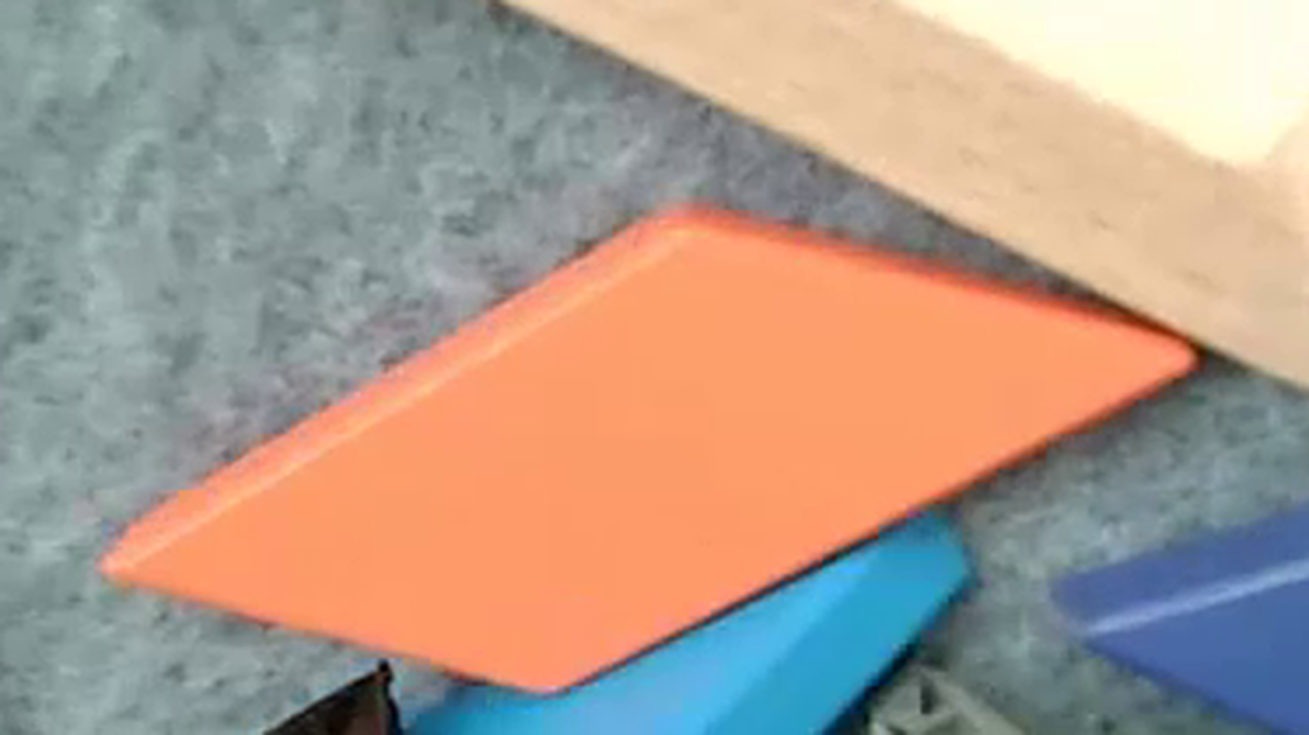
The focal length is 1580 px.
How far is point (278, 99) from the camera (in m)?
0.110
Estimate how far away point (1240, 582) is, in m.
0.105
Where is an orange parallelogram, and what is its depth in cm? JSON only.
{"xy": [722, 393], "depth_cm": 10.4}
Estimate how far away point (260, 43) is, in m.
0.109
